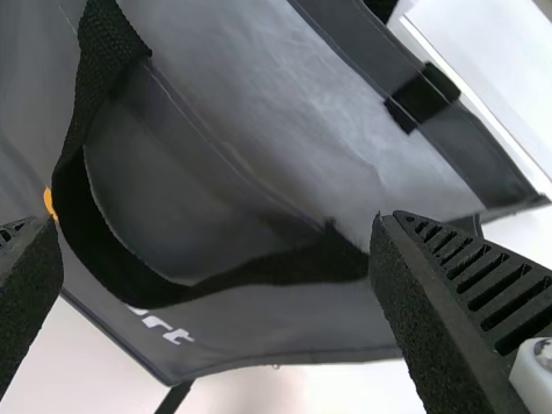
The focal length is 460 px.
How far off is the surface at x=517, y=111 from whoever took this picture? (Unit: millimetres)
443 millimetres.
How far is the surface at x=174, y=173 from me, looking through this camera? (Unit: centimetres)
18.9 centimetres.
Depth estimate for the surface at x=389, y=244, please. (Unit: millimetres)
105 millimetres.
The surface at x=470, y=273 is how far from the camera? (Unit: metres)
0.090 metres.
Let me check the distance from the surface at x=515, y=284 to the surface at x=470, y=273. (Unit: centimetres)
0.8 centimetres.
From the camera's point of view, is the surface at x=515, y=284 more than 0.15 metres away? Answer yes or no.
No.
